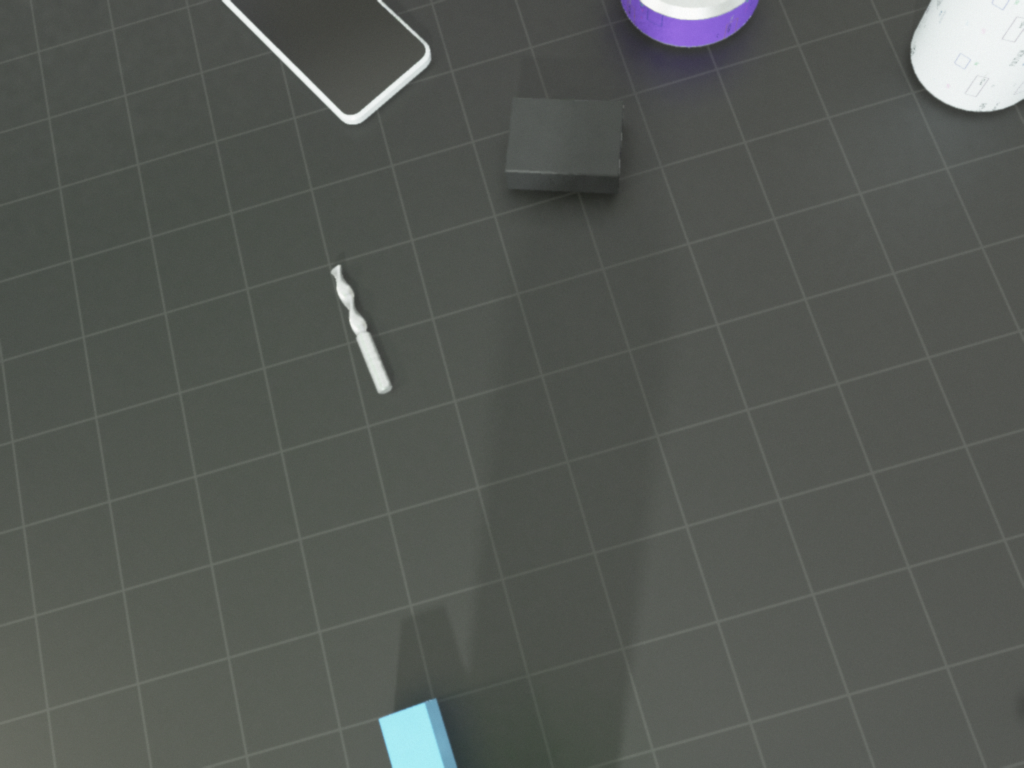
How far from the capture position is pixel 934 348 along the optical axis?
50.9 centimetres

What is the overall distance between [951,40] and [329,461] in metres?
0.405

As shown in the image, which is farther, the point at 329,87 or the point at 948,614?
the point at 329,87

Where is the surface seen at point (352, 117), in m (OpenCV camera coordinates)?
(-0.096, -0.161, 0.569)

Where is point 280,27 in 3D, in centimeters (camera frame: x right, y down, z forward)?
(-14.5, -22.3, 58.9)

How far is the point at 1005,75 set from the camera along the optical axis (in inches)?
19.75

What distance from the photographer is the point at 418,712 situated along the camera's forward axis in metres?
0.455

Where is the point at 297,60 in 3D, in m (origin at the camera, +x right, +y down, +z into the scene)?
(-0.132, -0.200, 0.582)

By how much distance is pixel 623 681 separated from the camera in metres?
0.481

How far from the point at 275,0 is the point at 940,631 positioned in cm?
53.1

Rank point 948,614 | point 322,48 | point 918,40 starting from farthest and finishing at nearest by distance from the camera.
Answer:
point 322,48
point 918,40
point 948,614

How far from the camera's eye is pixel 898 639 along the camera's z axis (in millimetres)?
474

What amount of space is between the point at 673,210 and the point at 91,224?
35.1 cm

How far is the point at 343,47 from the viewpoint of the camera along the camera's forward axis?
58.1cm

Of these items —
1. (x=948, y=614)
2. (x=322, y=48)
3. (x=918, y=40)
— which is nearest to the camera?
(x=948, y=614)

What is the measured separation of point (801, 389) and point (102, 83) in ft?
1.540

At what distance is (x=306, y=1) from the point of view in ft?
1.943

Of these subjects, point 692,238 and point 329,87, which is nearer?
point 692,238

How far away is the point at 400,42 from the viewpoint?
578 millimetres

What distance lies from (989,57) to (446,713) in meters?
0.442

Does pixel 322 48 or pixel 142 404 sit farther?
pixel 322 48

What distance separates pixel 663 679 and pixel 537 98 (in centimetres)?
32.8

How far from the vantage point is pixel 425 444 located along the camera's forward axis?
0.522 m
